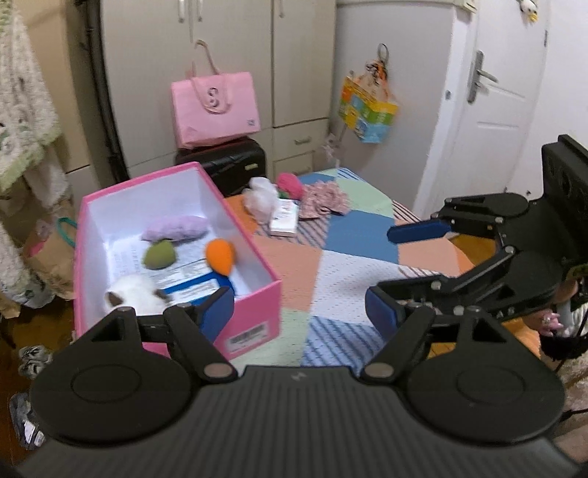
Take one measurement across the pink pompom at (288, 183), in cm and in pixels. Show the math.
Real span ~ 5.8 cm
Edges: (278, 175), (302, 195)
Span in the image = sqrt((302 - 278)**2 + (195 - 175)**2) = 31 px
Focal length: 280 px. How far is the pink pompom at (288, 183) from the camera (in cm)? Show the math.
Depth = focal length * real span / span in the image = 280 * 5.8 / 31 = 52.4 cm
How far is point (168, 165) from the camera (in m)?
1.041
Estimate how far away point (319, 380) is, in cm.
5.7
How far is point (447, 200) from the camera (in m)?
0.219
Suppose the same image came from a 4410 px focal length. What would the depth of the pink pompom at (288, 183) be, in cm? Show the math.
Depth = focal length * real span / span in the image = 4410 * 5.8 / 31 = 825.1 cm
